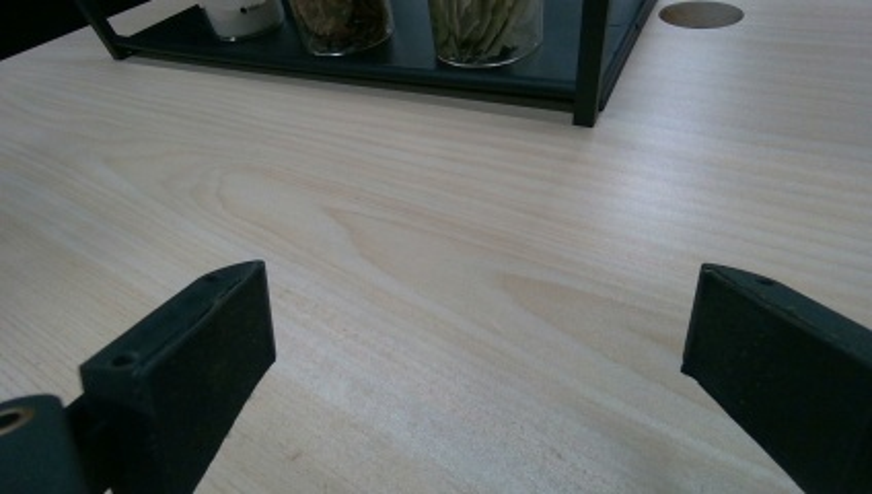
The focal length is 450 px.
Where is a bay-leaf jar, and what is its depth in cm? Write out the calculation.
Pixel: (344, 25)
Edge pixels: (297, 27), (391, 27)
Span in pixels = 391 - 297 = 94 px
Real span ~ 6.3 cm
Distance from the camera = focal length * real span / span in pixels = 450 * 6.3 / 94 = 30.2 cm
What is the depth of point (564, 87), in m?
0.215
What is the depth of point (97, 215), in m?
0.217
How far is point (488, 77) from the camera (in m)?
0.231
